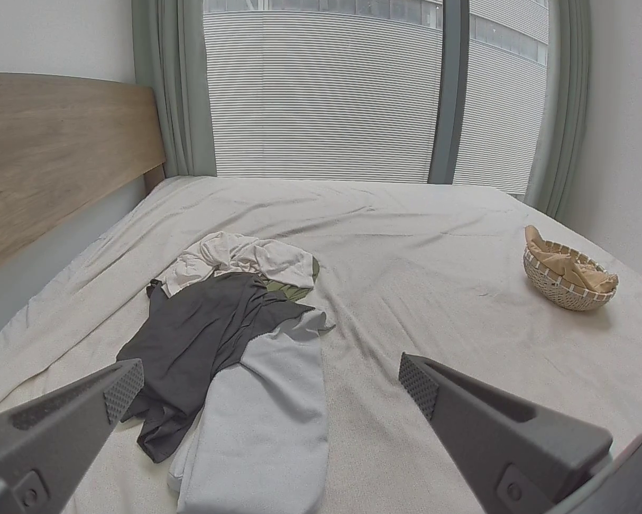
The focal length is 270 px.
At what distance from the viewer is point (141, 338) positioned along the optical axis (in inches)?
13.73

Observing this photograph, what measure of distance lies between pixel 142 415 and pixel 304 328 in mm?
280

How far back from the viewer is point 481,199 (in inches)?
52.78

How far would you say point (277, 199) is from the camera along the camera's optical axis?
105.4cm

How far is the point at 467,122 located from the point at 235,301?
165.2cm

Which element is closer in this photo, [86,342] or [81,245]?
[86,342]

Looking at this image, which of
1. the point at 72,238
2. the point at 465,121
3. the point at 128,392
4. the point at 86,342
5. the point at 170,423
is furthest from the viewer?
the point at 465,121

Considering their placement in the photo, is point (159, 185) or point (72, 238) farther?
point (159, 185)

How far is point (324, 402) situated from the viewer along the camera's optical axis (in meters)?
0.363

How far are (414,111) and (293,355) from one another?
156.5 cm

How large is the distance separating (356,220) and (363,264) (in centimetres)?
27.1

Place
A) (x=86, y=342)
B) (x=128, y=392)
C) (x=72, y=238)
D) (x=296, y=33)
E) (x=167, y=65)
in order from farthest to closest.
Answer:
1. (x=296, y=33)
2. (x=167, y=65)
3. (x=72, y=238)
4. (x=86, y=342)
5. (x=128, y=392)

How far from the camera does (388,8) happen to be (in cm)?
114.7

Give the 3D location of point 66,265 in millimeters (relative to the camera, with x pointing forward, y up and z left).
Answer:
(547, -43, 684)

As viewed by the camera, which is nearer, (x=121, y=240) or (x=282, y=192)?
(x=121, y=240)

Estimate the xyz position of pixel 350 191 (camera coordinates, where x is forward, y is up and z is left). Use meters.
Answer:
(1.239, 0.295, -0.142)

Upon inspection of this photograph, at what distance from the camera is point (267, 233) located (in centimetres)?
77.4

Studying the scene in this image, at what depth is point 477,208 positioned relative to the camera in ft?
3.924

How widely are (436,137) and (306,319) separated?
1.553 meters

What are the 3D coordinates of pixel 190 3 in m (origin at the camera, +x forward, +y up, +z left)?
(0.814, 1.129, 0.532)

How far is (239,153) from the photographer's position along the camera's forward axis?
1.374 meters

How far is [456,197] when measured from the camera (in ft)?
4.335

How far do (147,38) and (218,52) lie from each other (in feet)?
1.224
